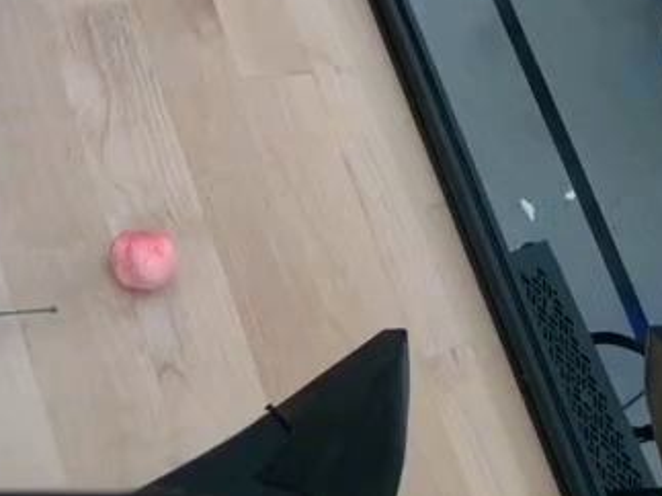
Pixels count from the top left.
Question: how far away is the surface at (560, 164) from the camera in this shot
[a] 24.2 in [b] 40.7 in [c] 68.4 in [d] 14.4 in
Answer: [c]

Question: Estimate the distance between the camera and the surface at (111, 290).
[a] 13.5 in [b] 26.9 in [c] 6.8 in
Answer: [a]

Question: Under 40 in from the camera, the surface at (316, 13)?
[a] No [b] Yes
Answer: [b]

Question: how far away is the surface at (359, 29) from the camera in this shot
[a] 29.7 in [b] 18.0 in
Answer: [b]

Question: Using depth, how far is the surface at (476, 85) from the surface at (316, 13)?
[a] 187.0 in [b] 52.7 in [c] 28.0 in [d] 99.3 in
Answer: [b]

